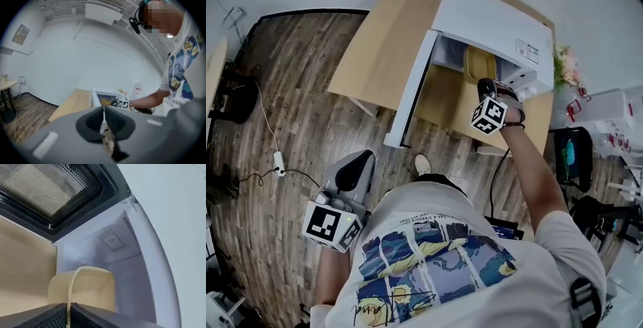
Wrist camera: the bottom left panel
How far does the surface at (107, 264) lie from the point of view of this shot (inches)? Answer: 17.2 inches or so.
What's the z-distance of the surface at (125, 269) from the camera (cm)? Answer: Close to 41.3 centimetres.
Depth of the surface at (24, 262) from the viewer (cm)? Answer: I'd say 18.5 centimetres.
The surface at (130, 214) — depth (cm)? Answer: It's 19.5 centimetres away.
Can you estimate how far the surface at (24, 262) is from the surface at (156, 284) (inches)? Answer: 9.9 inches
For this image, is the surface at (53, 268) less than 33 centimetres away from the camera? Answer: yes
